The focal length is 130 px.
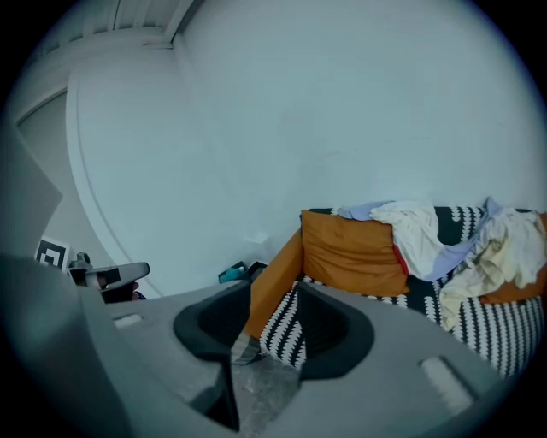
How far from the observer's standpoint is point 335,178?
59.6cm

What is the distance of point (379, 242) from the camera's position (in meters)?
0.41

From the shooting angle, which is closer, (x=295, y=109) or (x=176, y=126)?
(x=295, y=109)

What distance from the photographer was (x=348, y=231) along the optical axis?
1.600 feet

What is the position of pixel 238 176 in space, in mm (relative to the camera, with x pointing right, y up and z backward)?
(-309, 345, -986)

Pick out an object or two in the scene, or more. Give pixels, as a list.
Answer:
- clothes [414,232]

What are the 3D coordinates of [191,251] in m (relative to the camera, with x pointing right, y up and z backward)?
(-0.654, -0.244, -0.880)

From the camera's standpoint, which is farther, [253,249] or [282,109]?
[253,249]

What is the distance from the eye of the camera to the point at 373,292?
0.42 metres

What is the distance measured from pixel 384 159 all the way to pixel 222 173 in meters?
1.12

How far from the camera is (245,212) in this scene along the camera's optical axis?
45.94 inches

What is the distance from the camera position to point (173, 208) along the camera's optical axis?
776 millimetres

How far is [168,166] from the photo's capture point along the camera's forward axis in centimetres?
72.9

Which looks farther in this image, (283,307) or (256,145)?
(256,145)

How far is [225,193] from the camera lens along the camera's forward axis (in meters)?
1.11

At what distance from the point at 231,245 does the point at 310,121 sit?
1.12 meters

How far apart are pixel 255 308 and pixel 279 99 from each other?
0.97 metres

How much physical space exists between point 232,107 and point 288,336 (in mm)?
1282
